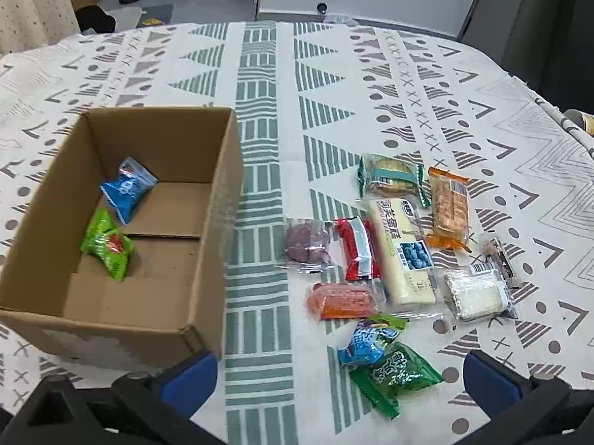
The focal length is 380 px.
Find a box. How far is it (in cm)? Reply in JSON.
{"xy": [57, 296], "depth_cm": 25.6}
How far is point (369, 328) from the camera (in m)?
0.299
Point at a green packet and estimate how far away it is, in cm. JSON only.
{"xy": [401, 371], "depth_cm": 27.8}
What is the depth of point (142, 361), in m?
0.230
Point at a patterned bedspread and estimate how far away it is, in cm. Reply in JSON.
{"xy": [316, 95], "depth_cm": 47.4}
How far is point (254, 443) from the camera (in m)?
0.257
